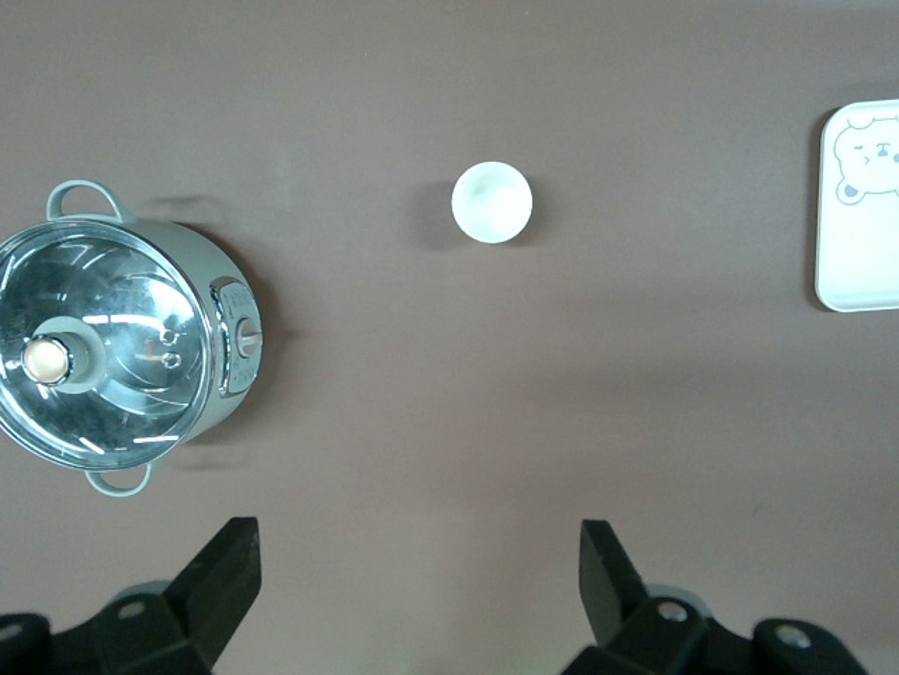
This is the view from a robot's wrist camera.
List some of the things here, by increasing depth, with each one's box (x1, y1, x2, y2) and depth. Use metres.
white ball: [451, 162, 532, 243], 0.548 m
white electric cooking pot: [0, 180, 261, 496], 0.558 m
white rectangular tray: [816, 100, 899, 312], 0.592 m

